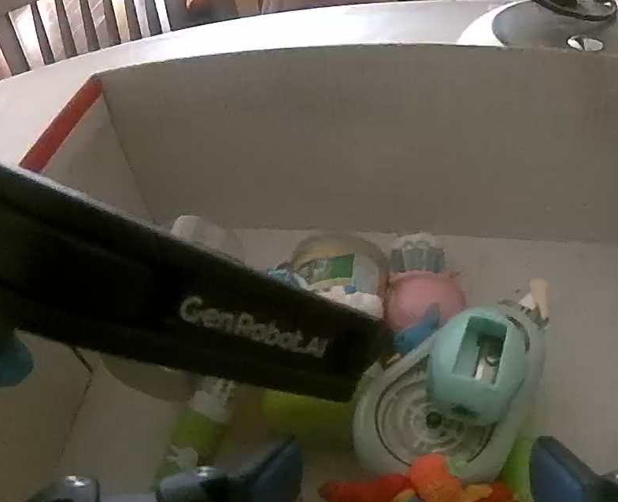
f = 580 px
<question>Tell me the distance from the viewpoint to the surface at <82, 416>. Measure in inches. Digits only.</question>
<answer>9.9</answer>
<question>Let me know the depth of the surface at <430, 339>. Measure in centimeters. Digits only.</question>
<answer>19.3</answer>
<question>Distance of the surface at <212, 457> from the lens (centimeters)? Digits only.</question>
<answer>20.0</answer>
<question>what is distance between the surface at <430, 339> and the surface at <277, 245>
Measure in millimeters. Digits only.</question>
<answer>128</answer>
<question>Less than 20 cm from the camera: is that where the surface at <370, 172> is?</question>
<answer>no</answer>
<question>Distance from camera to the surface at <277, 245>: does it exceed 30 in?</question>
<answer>no</answer>
